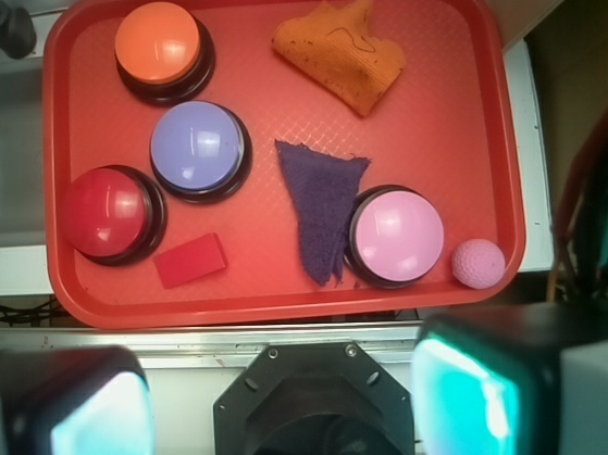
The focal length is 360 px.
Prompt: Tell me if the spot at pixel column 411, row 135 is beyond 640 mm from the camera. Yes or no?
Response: No

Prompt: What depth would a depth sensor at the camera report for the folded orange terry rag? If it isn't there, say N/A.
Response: It's roughly 286 mm from the lens.

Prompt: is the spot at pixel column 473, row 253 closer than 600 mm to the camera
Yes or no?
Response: Yes

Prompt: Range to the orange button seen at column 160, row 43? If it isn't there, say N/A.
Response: 286 mm, roughly.

